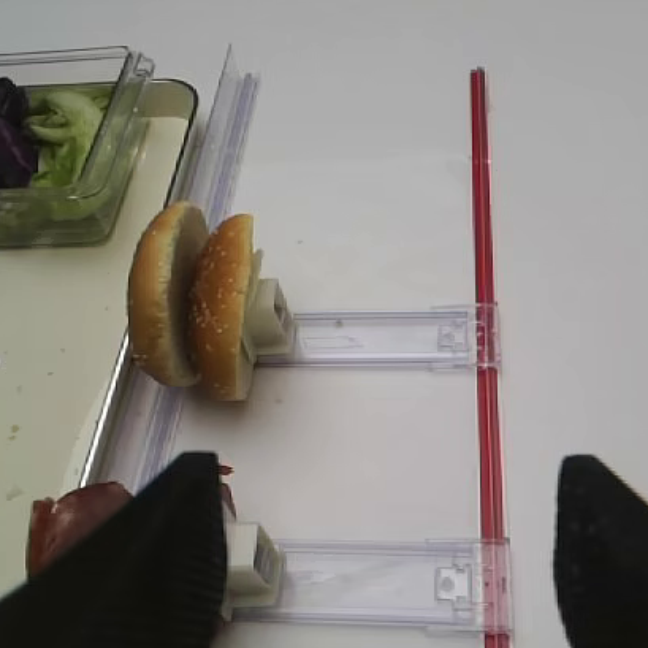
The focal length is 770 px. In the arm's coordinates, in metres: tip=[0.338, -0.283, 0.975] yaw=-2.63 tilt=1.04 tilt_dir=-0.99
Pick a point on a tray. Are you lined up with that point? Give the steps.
Tray: pixel (26, 324)
Where the gripper would land if lowered vertically: below the image
Error right in the image ≈ -0.224 m
Error up in the image ≈ 0.205 m
Image right, in the arm's axes = (cos(yaw), sin(yaw)) = (cos(-2.63), sin(-2.63)) = (-0.872, -0.490)
Image up, in the arm's axes = (-sin(yaw), cos(yaw)) = (0.490, -0.872)
Move = error right * image right + error up * image up = -0.224 * (-0.872, -0.490) + 0.205 * (0.490, -0.872) = (0.296, -0.069) m
Goal = tip + move = (0.338, -0.283) + (0.296, -0.069) = (0.634, -0.352) m
Length of the move = sqrt(0.296^2 + (-0.069)^2) = 0.304 m
Lined up (within 0.02 m)? 0.304 >= 0.02, so no
